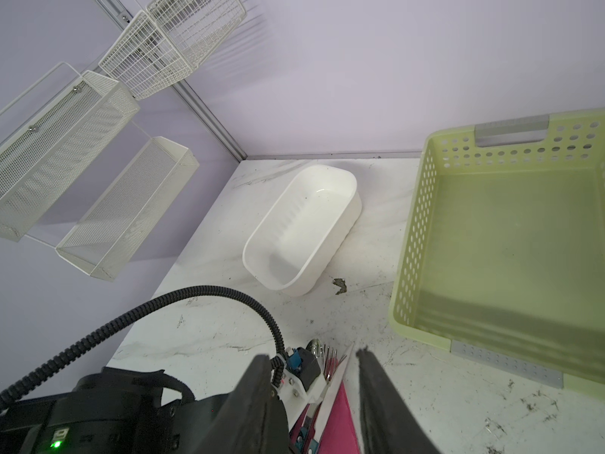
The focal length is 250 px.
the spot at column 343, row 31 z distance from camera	0.399 m
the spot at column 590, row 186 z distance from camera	0.318 m
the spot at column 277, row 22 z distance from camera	0.440 m
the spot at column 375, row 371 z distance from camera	0.080 m
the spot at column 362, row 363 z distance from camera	0.085 m
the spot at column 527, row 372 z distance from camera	0.212 m
